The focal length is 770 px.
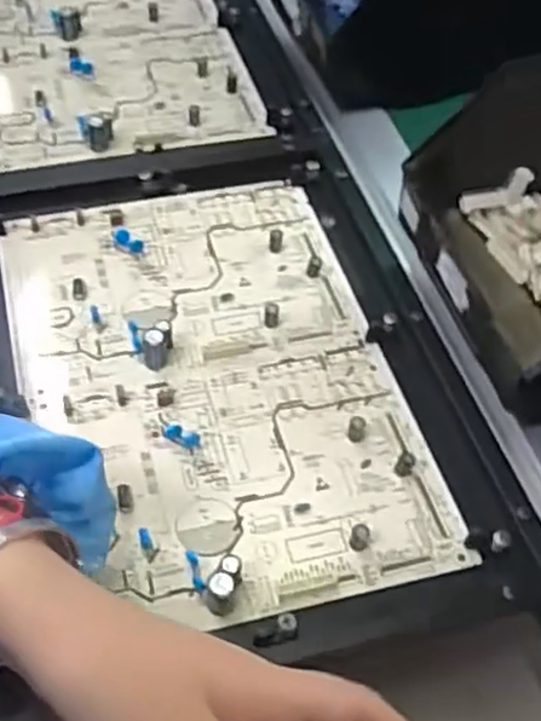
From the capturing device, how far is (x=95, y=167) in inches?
20.77

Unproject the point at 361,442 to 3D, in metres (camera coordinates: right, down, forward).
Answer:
(0.047, 0.043, 0.402)

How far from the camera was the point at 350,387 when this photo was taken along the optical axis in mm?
426

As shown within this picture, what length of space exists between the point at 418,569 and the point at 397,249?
21.7 centimetres

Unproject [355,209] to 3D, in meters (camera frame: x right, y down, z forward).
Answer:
(0.055, -0.097, 0.518)

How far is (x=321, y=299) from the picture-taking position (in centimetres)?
46.7

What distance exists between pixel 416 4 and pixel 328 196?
0.154 metres

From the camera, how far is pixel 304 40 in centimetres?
59.7

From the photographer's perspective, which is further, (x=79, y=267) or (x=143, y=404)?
(x=79, y=267)

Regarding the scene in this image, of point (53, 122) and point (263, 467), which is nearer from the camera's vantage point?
point (263, 467)

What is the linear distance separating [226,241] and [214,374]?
4.29 inches

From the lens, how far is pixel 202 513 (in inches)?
14.52

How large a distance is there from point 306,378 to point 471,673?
0.194 meters

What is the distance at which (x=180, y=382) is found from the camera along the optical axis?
0.419m

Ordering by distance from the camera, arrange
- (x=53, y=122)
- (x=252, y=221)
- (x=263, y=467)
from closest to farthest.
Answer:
(x=263, y=467)
(x=252, y=221)
(x=53, y=122)

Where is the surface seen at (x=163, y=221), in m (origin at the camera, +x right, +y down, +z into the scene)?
(-0.069, -0.088, 0.502)

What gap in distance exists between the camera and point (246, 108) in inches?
22.99

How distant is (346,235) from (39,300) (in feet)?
0.651

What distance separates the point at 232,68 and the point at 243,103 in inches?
1.99

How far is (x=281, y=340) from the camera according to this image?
0.444 m

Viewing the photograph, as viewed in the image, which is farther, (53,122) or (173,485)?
(53,122)

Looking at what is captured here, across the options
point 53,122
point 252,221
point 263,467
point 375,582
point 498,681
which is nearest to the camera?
point 375,582

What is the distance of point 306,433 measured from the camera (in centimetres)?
40.4
